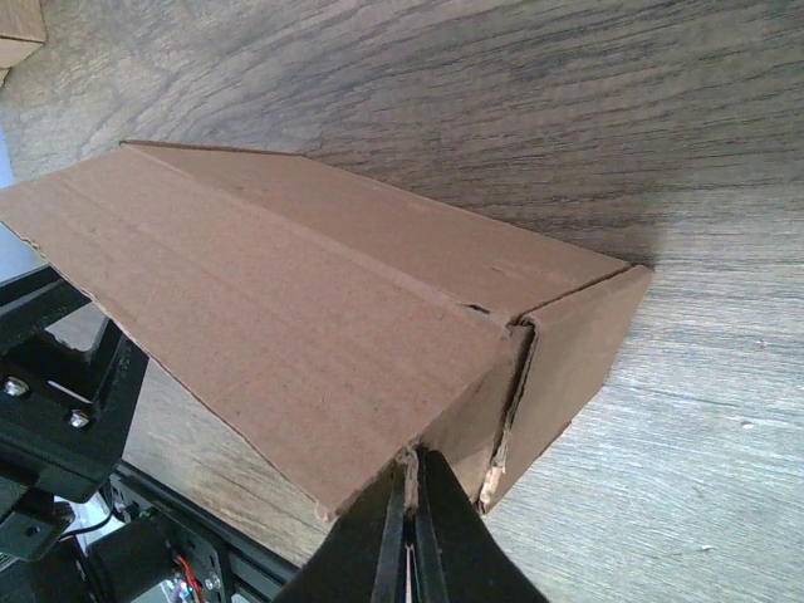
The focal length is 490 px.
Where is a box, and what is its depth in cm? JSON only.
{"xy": [356, 319], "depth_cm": 10.3}
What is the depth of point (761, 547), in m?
0.160
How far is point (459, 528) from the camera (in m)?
0.063
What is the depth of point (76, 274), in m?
0.120
